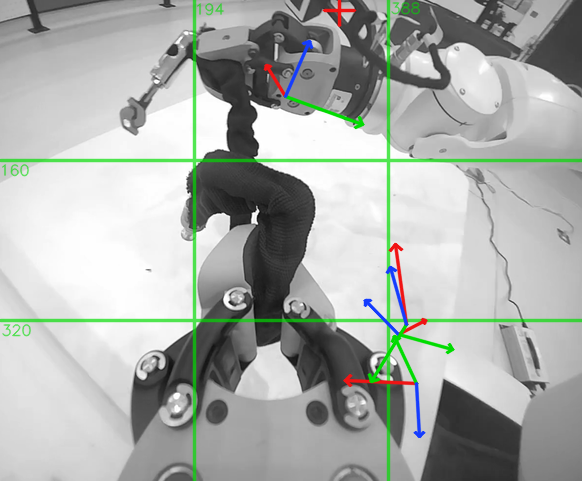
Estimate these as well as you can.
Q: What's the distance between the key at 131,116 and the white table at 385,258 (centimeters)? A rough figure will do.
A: 35
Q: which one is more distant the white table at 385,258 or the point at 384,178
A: point at 384,178
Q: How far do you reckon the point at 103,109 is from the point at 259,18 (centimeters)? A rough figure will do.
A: 270
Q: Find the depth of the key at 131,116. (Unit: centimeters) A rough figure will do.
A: 18
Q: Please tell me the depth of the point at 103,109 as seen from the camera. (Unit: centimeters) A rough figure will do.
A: 126
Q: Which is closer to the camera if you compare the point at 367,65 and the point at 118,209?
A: point at 367,65
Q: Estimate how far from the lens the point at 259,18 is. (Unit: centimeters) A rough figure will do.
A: 287
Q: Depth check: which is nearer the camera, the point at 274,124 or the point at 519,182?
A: point at 274,124
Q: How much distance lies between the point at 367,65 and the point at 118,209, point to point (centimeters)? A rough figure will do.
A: 32
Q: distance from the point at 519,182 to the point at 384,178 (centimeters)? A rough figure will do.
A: 260
